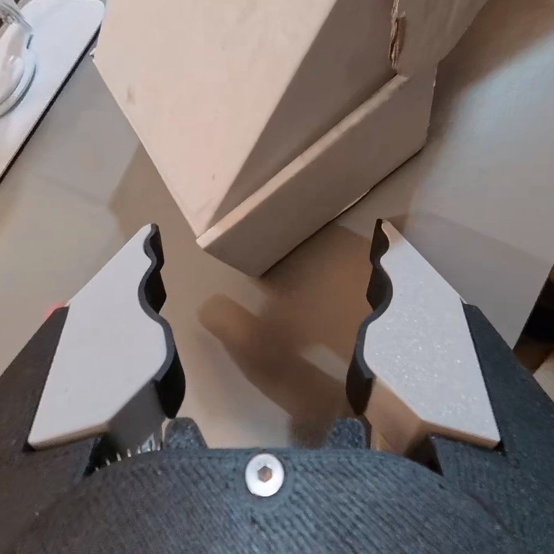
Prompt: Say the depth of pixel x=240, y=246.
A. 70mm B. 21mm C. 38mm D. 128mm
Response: D

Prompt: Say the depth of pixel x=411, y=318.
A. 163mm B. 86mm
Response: B

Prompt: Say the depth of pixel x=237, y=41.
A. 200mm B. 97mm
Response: B

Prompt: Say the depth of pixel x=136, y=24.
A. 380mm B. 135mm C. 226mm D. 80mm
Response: B

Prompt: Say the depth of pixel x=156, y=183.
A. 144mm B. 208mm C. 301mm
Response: B

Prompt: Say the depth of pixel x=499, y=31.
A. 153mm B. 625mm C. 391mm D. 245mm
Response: A

